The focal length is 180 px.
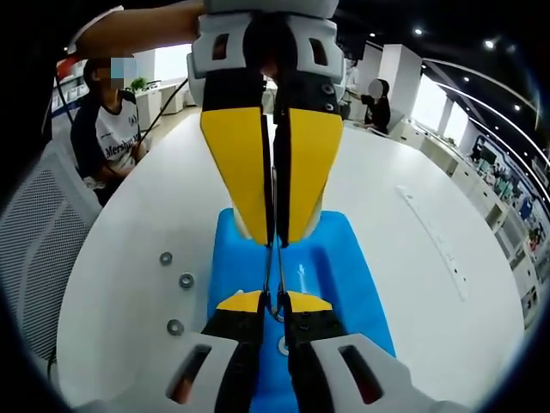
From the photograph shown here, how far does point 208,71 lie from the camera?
0.055m

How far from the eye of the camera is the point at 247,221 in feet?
0.193

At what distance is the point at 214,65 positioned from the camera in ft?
0.179

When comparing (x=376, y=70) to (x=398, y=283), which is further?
(x=376, y=70)

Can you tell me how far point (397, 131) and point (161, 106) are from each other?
4.718 metres

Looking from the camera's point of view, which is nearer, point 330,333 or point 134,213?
point 330,333

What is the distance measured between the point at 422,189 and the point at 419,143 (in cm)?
273.4

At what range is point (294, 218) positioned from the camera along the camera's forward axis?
0.061 meters

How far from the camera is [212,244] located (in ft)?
0.622

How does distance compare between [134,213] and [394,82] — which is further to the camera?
[394,82]

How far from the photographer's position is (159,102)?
248.1 cm

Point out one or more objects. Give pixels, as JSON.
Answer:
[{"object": "tweezers", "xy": [274, 257]}]

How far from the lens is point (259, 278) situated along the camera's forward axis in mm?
166

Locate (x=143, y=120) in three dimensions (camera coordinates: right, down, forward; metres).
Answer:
(-2.329, -1.557, 2.242)

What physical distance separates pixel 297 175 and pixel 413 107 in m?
4.919

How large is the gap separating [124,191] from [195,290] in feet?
0.746

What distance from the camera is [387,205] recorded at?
29.4cm

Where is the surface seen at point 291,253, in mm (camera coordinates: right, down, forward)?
(16, 46, 192)
